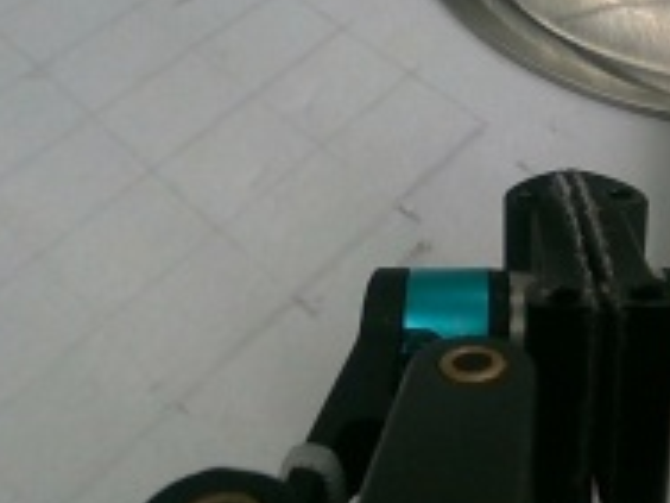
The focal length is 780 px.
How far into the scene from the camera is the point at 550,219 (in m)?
0.08

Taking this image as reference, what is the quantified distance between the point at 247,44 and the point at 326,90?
0.02 metres

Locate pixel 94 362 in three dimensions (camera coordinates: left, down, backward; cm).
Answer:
(3.7, 1.7, -13.2)

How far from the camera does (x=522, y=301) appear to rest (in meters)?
0.08

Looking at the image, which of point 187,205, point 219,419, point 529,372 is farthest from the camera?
point 187,205

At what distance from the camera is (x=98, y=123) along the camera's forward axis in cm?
15.8

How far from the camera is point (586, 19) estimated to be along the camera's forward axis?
0.15 m

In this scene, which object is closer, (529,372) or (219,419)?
(529,372)

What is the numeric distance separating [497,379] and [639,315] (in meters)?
0.02

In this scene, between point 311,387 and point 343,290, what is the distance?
0.055 feet

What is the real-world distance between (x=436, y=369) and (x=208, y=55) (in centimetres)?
11.3

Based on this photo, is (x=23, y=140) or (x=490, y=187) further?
(x=23, y=140)

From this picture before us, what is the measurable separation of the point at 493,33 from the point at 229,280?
7.1cm

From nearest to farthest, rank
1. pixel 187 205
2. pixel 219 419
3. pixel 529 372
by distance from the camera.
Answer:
pixel 529 372 < pixel 219 419 < pixel 187 205

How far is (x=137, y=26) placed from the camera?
0.17 metres

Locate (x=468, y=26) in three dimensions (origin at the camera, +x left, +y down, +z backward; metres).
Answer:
(-0.028, -0.046, -0.156)

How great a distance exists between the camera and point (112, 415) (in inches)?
4.98

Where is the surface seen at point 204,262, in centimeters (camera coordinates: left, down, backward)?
(2.1, 0.2, -13.8)

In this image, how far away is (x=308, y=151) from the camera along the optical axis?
14.6cm

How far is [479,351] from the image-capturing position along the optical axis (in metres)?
0.07

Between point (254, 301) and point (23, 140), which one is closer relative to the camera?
point (254, 301)

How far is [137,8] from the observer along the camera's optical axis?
0.17 metres
